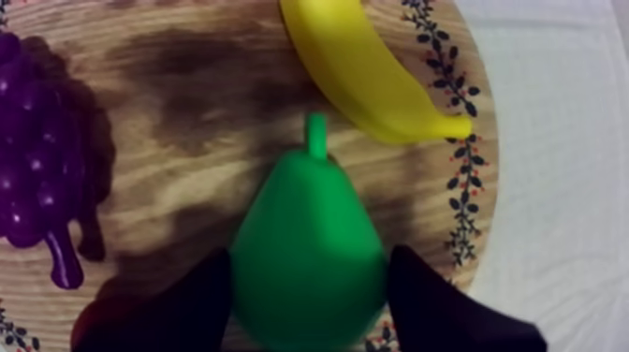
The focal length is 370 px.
**Which has the larger distance to the camera, the banana @ (365, 74) or point (432, 213)?**
Between the banana @ (365, 74) and point (432, 213), the one lying at greater depth is point (432, 213).

**From the camera, how far is point (171, 235) (meters)?**
Relative to the camera, point (171, 235) sits at a depth of 0.151 m.

**Of point (390, 234) and point (133, 144), is the latter farther from the camera? Write 1 for yes and 0 for no.**
0

**please estimate depth for point (97, 99)
Report lengths in meters.**
Point (97, 99) has a depth from the camera of 0.139 m.

**Based on this photo, what's the distance between point (141, 227) and the banana @ (365, 74) (meters)?**
The estimated distance from the banana @ (365, 74) to point (141, 227) is 0.117 m.

**From the camera's point of view, is point (219, 94) more than 0.26 m away? Write 1 for yes and 0 for no.**
0

**how far away is point (141, 227) from the camera in this shot
Report lengths in meters.**
The range from the camera to point (141, 227) is 0.148 m.

**Let me check the distance from point (390, 234) to point (432, 213). Report lengths in meters.**
The real-world distance between point (390, 234) and point (432, 213) is approximately 0.023 m.

